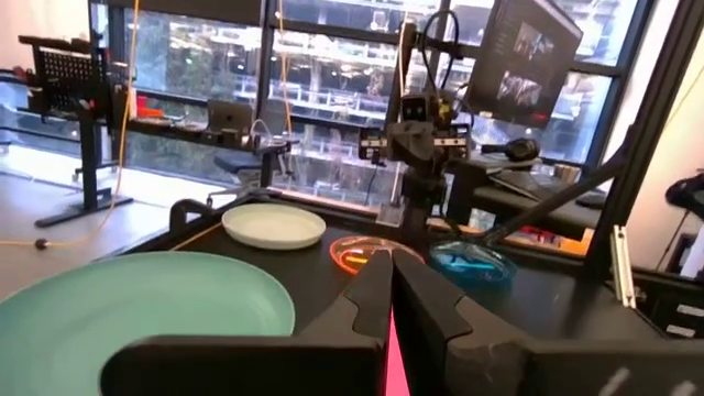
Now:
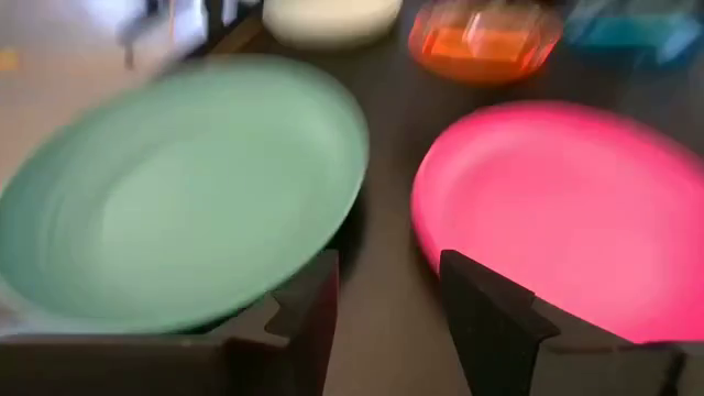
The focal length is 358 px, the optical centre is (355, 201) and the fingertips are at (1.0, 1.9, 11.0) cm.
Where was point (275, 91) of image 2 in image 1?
[223, 272]
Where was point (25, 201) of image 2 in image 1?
out of view
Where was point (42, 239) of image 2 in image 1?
out of view
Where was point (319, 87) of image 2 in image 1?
[260, 272]
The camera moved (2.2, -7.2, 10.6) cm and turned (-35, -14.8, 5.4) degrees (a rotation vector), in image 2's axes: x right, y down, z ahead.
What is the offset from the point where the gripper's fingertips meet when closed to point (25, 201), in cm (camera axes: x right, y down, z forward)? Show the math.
Match in image 1: out of view, so can't triangulate
Estimated depth ~ 23.2 cm
Right of the camera ~ -21.7 cm
Down from the camera ~ 0.0 cm
From the fingertips = (right, down, depth) - fingertips = (-21.7, 0.0, 23.2) - (1.0, 1.9, 11.0) = (-22.7, -1.9, 12.2) cm
Would the fingertips close on that exact spot? no
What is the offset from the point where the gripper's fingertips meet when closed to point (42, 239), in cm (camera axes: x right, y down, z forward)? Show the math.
Match in image 1: out of view, so can't triangulate
Estimated depth ~ 22.4 cm
Right of the camera ~ -19.9 cm
Down from the camera ~ 2.4 cm
From the fingertips = (right, down, depth) - fingertips = (-19.9, 2.4, 22.4) - (1.0, 1.9, 11.0) = (-20.9, 0.5, 11.4) cm
Would the fingertips close on that exact spot? no
